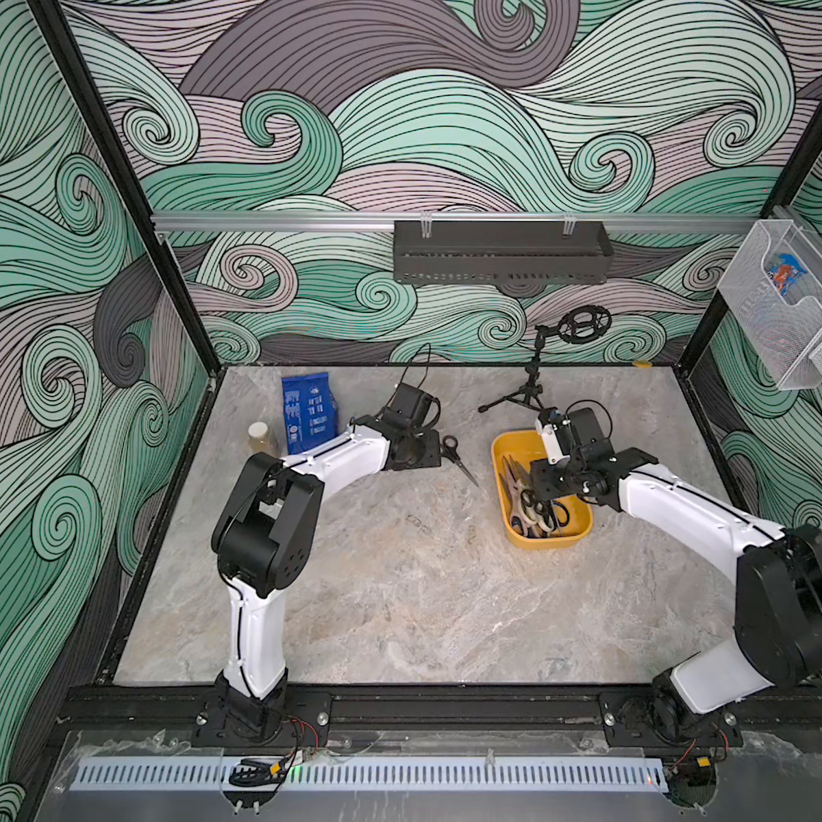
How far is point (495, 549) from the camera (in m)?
0.935
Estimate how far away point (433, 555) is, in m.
0.921
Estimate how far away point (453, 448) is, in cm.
107.8
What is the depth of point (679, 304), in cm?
114.4
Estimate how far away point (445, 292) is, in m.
1.112
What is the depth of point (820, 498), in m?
0.861
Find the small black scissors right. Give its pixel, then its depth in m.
(454, 456), 1.061 m
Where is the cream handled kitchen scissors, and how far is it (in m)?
(513, 489), 0.989 m
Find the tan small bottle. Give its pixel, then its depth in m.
(257, 432), 0.975 m
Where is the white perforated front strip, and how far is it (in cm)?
(94, 773), 70.8 cm
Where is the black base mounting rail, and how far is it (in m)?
(95, 716), 0.758 m
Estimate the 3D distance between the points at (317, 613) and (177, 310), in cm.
73.1
